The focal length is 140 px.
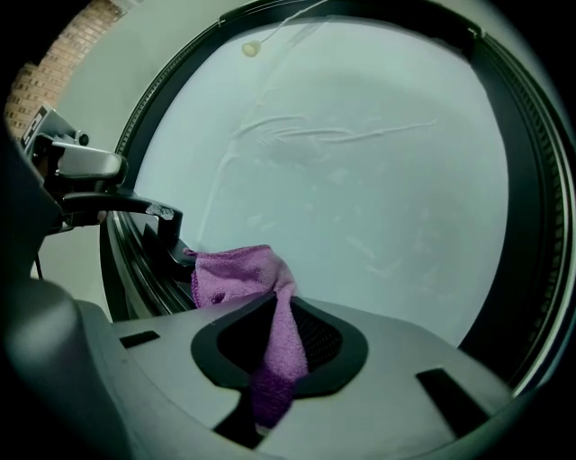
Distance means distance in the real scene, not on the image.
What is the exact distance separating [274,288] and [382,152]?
0.17 m

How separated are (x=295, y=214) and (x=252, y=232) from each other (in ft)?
0.17

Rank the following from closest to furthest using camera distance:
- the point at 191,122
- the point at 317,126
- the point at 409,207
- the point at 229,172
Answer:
the point at 409,207 → the point at 317,126 → the point at 229,172 → the point at 191,122

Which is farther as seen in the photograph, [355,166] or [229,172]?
[229,172]

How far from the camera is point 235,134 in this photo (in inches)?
6.17

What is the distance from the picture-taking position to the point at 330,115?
0.396 ft

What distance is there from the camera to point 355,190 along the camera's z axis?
11.6cm

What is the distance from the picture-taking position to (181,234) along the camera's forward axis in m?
0.18

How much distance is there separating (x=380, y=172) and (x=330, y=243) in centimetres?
8.2

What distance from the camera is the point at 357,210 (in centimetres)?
11.6

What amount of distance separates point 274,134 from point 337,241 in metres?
0.14

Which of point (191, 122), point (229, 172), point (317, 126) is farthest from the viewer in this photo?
point (191, 122)

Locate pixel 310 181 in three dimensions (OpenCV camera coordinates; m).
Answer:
(0.021, -0.047, 0.128)

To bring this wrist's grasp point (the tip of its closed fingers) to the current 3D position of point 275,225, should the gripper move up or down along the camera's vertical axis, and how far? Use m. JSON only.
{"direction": "up", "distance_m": 0.057}

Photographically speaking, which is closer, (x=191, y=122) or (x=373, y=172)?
(x=373, y=172)

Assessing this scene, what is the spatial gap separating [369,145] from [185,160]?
27.2cm

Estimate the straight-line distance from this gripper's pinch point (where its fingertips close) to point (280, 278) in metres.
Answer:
0.02

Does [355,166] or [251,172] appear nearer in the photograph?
[355,166]

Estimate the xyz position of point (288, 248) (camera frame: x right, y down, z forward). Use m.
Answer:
(0.000, 0.020, 0.133)

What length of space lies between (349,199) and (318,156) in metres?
0.05

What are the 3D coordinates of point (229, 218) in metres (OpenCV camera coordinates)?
(-0.070, -0.012, 0.155)

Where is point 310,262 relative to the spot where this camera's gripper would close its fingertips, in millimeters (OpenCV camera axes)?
(28, -20, 20)

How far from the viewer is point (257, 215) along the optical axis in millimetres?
144

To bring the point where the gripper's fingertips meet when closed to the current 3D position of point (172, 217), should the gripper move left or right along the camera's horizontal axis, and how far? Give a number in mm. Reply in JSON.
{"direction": "left", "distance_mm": 125}

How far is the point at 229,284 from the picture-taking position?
119mm

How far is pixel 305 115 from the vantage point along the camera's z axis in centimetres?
12.9

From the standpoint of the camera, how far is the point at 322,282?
123 millimetres
